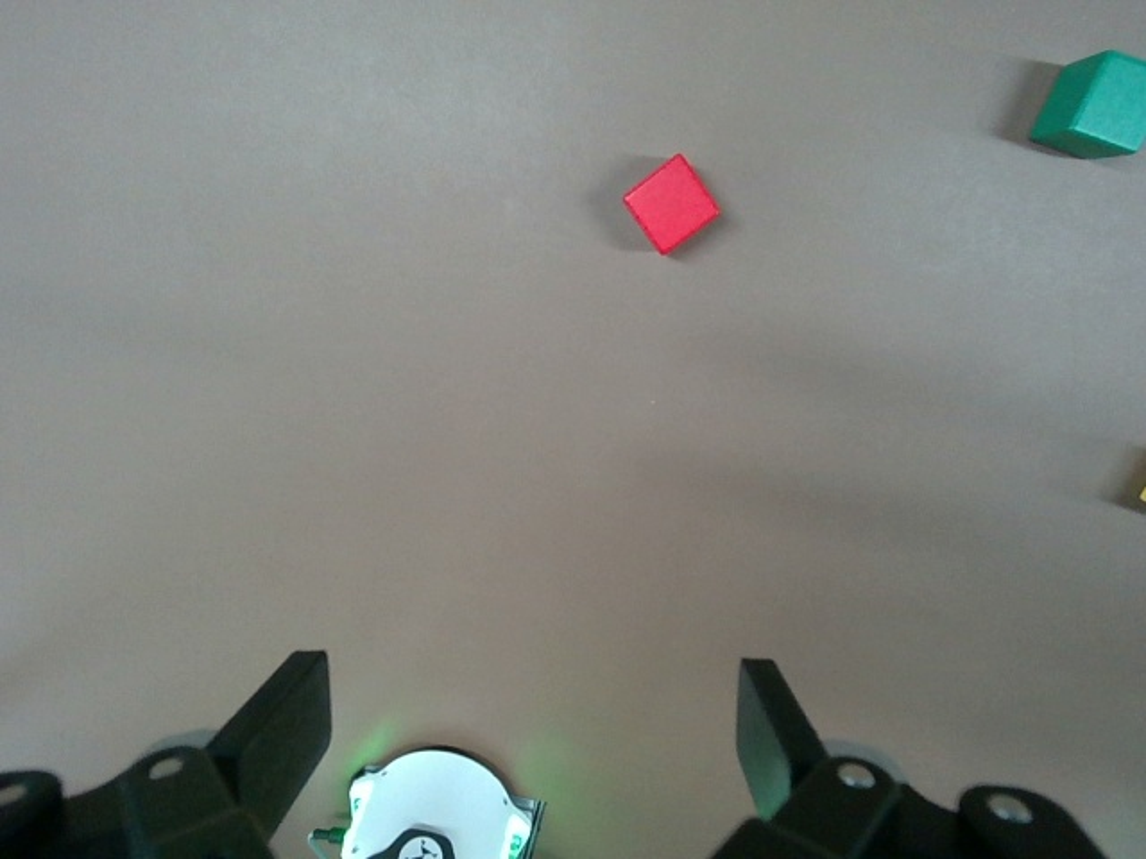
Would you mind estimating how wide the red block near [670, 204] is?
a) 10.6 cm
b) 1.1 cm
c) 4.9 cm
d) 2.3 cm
c)
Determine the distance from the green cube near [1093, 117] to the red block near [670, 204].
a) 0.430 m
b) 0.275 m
b)
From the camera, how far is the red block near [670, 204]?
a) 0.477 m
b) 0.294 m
a)
